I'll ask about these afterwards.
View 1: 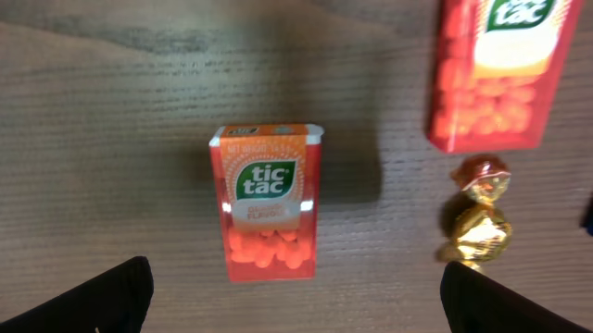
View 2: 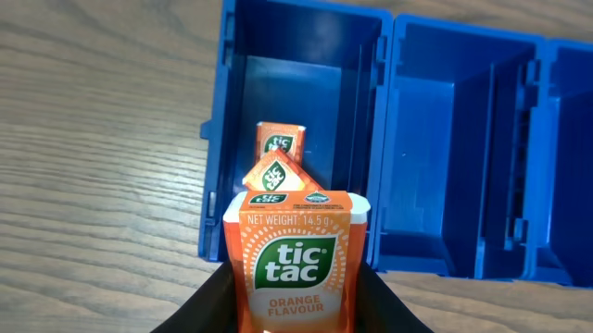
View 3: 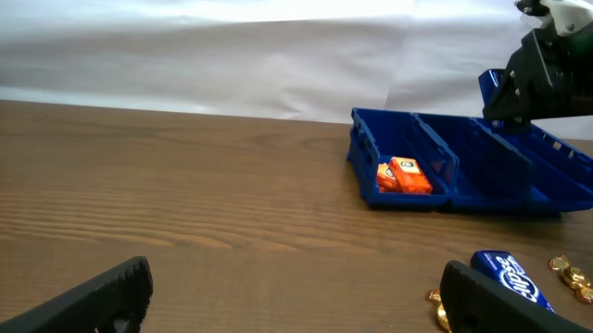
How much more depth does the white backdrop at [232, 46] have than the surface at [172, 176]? Roughly 10.8 cm.
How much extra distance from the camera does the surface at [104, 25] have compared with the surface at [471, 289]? Roughly 44.1 cm.
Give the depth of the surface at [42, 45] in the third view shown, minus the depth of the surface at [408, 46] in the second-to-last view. 33.4 cm.
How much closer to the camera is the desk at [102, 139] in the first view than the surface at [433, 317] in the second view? 14.9 cm.
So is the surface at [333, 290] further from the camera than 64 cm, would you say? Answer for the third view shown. No.
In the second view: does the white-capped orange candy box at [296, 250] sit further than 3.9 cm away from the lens Yes.
